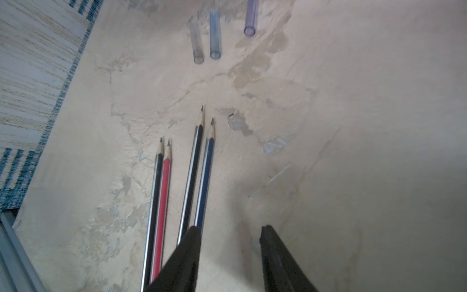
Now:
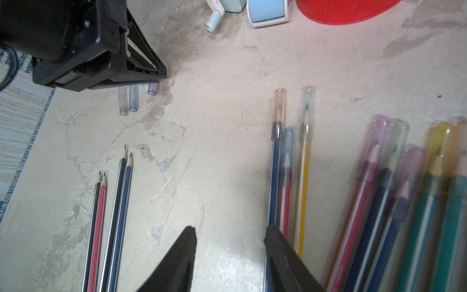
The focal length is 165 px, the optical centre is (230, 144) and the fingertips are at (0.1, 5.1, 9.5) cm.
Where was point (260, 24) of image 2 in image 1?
out of view
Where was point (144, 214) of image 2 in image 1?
[236, 213]
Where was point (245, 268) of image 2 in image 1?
out of view
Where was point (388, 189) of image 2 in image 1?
out of view
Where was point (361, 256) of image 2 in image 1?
out of view
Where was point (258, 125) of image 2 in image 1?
out of view
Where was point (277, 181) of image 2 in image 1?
out of view
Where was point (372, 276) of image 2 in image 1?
out of view
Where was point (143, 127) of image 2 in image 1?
[230, 83]
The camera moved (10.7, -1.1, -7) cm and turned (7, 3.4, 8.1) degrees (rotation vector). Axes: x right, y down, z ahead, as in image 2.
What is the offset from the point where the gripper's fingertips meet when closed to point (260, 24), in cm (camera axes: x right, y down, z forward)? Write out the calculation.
Match in image 1: out of view, so can't triangulate
Depth ≈ 18.3 cm
Right of the camera ≈ 3.3 cm
Down from the camera ≈ -12.5 cm
Offset = (right, down, depth) − fingertips = (3.3, -12.5, 18.3) − (0.1, 5.1, 9.5) = (3.2, -17.6, 8.8) cm
Would closing now pinch that exact spot? no
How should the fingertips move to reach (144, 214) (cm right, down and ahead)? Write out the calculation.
Match in image 1: (236, 213)
Lens distortion: small
With the camera's turn undone = (236, 213) rotated by (-7, -3.4, -8.1) degrees = (238, 237)
Shift in x = 238 − 144 = 94 px
Pixels from centre = 238 − 230 = 8 px
Depth = (focal length × move right − pixels from centre × move ahead) / shift = (165 × 10.7 − 8 × (-7)) / 94 = (1765.5 − (-56)) / 94 = 1821.5 / 94 = 19.4 cm
Right of the camera ≈ -10.1 cm
Down from the camera ≈ 7.7 cm
Offset = (right, down, depth) − fingertips = (-10.1, 7.7, 19.4) − (0.1, 5.1, 9.5) = (-10.2, 2.6, 9.9) cm
Would closing now pinch that exact spot? no
